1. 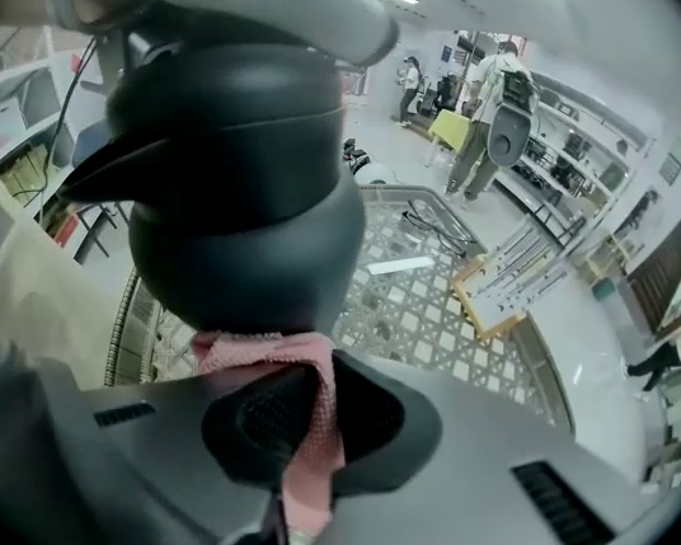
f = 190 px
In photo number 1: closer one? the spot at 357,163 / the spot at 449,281 spot at 449,281
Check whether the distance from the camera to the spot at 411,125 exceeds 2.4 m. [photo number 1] Yep
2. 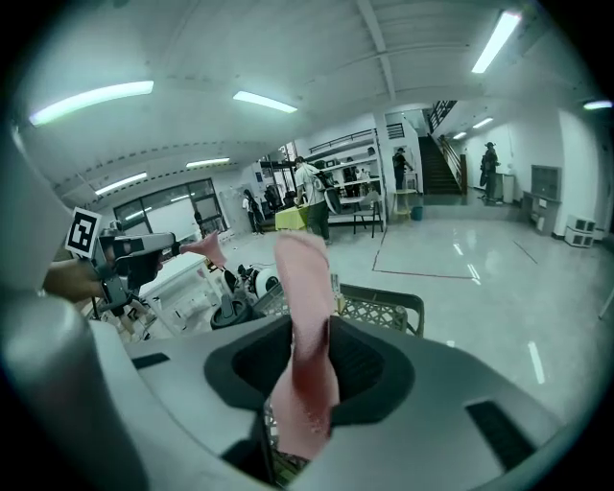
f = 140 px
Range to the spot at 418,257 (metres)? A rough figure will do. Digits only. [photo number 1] 0.32
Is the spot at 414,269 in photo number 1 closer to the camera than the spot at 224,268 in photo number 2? Yep
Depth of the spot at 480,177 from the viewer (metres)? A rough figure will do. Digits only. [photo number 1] 1.43
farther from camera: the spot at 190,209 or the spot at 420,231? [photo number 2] spot at 190,209
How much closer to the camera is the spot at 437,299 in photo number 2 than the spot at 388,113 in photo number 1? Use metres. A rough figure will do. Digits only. 2.94
